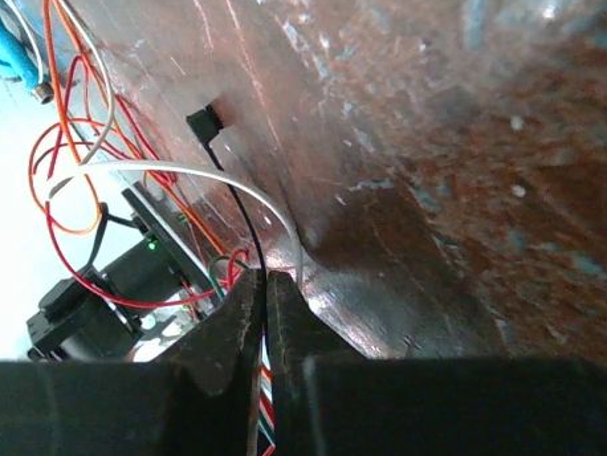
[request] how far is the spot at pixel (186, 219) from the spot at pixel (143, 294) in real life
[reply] 17.9 centimeters.
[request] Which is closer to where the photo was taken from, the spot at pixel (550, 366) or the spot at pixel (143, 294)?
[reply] The spot at pixel (550, 366).
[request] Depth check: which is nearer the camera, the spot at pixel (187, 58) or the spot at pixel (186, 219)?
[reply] The spot at pixel (187, 58).
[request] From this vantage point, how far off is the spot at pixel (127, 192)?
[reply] 53.0 centimeters.
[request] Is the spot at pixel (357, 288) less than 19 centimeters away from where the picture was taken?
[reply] Yes.
